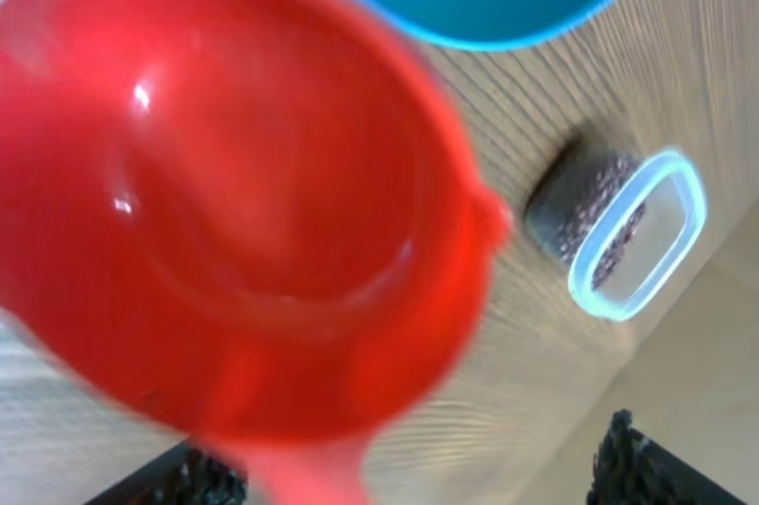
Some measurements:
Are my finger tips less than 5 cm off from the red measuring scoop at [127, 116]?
no
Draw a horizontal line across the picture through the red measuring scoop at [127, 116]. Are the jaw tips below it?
yes
